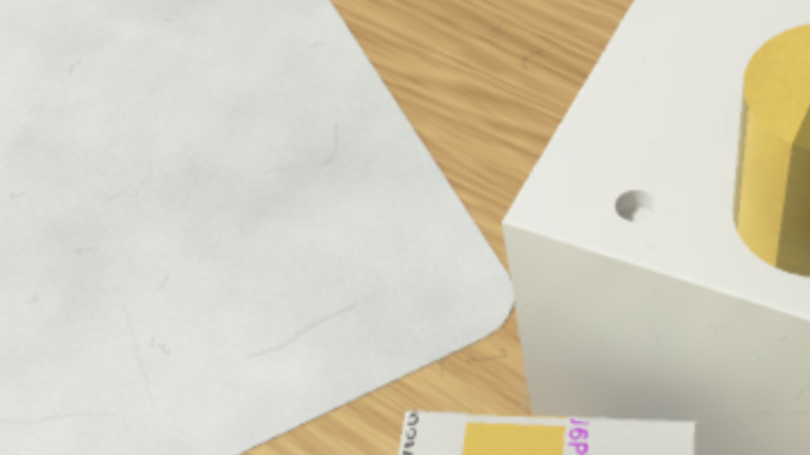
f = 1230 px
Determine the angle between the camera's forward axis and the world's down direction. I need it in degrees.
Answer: 40
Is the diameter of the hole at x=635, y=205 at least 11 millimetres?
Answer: No
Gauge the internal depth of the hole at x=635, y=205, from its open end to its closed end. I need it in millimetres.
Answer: 4
